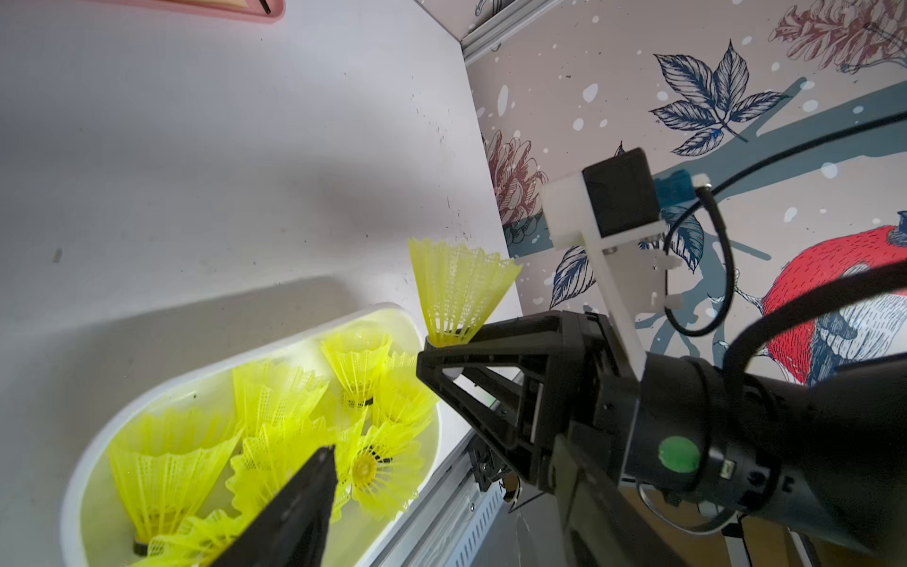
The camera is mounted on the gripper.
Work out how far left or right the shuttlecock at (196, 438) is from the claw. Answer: Left 166 millimeters
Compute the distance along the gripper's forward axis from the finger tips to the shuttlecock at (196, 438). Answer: 79 millimeters
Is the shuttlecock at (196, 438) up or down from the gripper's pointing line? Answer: Down
